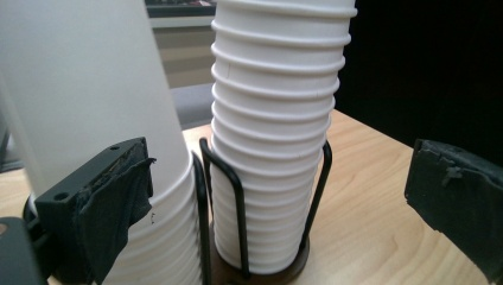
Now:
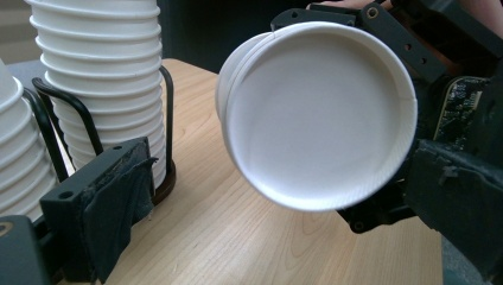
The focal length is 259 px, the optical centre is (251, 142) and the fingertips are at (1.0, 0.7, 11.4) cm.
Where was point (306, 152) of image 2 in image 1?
out of view
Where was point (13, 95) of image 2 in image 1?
[184, 171]
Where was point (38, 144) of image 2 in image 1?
[193, 215]
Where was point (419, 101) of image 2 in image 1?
out of view
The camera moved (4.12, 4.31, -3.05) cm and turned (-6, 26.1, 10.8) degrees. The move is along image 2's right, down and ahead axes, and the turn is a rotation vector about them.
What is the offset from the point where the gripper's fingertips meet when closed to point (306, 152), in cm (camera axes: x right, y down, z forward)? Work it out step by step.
In image 1: out of view, so can't triangulate
Depth by eye ≈ 9.5 cm
Right of the camera = (x - centre x) * depth / focal length = (306 - 251) * 9.5 / 259 = 2.0 cm
Down from the camera = (y - centre y) * depth / focal length = (152 - 142) * 9.5 / 259 = 0.4 cm
Offset = (right, down, depth) - fingertips = (2.0, 0.4, 9.5) - (1.0, 0.7, 11.4) = (1.0, -0.3, -1.9) cm
Is that point where the fingertips would close? yes
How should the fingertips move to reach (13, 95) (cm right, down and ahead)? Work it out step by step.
In image 1: (184, 171)
Lens distortion: small
With the camera's turn undone = (184, 171) rotated by (6, -26.1, -10.8) degrees = (38, 176)
Disparity in y = 176 - 95 = 81 px
Pixels from centre = 176 - 142 = 34 px
Depth = (focal length * move down - pixels from centre * move ahead) / disparity = (259 * 4.31 - 34 * (-3.05)) / 81 = (1116.29 - (-103.7)) / 81 = 1219.99 / 81 = 15.1 cm
Right of the camera = (x - centre x) * depth / focal length = (13 - 251) * 15.1 / 259 = -13.9 cm
Down from the camera = (y - centre y) * depth / focal length = (95 - 142) * 15.1 / 259 = -2.7 cm
Offset = (right, down, depth) - fingertips = (-13.9, -2.7, 15.1) - (1.0, 0.7, 11.4) = (-14.9, -3.4, 3.7) cm
Is that point where the fingertips would close? no
